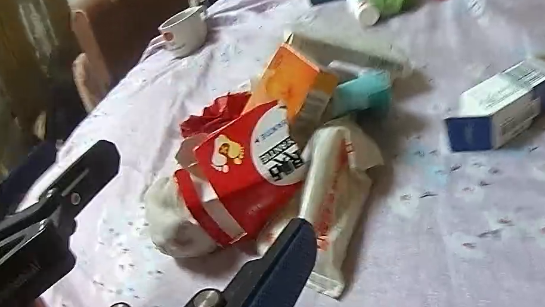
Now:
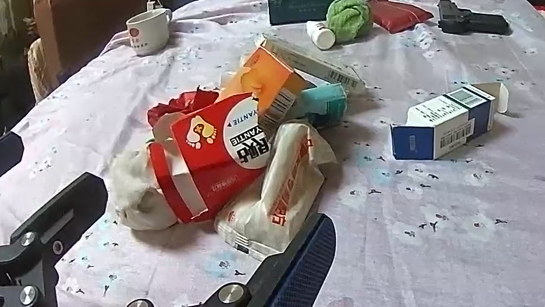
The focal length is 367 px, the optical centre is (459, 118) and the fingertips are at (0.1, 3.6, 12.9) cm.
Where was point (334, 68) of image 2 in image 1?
[375, 53]
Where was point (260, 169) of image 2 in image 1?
[297, 185]
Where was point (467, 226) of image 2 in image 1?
[535, 233]
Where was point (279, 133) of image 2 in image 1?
[315, 141]
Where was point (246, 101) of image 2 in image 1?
[273, 110]
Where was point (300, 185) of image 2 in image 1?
[343, 197]
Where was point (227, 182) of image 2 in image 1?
[262, 203]
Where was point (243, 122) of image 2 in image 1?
[272, 135]
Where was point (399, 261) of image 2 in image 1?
[459, 281]
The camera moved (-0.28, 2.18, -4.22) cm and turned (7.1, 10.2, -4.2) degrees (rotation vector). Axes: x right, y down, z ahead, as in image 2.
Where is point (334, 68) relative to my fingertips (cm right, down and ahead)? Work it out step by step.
In image 1: (375, 53)
Lens distortion: too large to triangulate
Depth ≈ 33.6 cm
Right of the camera ≈ -12.0 cm
Down from the camera ≈ -4.8 cm
From the fingertips = (right, down, depth) - fingertips = (-12.0, -4.8, 33.6) - (0.1, 3.6, 12.9) = (-12.1, -8.4, 20.7) cm
Would closing now pinch that exact spot? no
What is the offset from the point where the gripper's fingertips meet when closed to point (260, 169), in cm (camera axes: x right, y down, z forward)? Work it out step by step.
In image 1: (297, 185)
Lens distortion: too large to triangulate
Depth ≈ 22.6 cm
Right of the camera ≈ -13.8 cm
Down from the camera ≈ 3.5 cm
From the fingertips = (right, down, depth) - fingertips = (-13.8, 3.5, 22.6) - (0.1, 3.6, 12.9) = (-13.9, -0.1, 9.7) cm
Would closing now pinch that exact spot? no
